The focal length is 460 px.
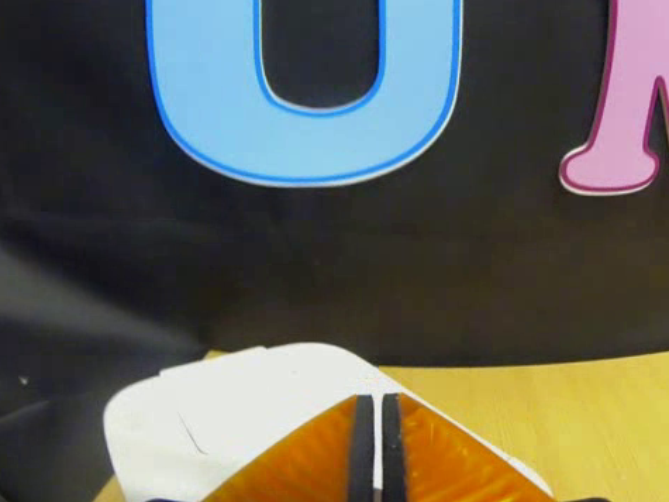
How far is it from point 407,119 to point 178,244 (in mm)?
292

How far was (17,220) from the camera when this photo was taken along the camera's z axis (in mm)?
483

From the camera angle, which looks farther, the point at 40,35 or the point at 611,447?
the point at 611,447

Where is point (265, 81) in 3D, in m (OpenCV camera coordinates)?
(-0.063, -0.167, 0.367)

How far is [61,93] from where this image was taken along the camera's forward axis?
0.385 metres

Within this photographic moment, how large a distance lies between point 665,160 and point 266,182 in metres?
0.411

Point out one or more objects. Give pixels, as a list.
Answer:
- white rice cooker (211, 413)

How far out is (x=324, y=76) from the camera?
36.1 centimetres

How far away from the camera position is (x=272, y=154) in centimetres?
40.6

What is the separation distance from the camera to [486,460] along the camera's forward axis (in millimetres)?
101

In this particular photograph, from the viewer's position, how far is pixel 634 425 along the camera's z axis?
1.480 ft

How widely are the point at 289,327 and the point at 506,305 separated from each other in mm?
269

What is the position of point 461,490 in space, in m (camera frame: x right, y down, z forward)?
(0.027, 0.064, 0.089)

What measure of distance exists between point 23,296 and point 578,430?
75.4cm

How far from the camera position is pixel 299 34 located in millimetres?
341

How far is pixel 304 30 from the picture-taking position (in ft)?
1.111

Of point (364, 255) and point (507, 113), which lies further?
point (364, 255)

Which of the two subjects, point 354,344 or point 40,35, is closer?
point 40,35
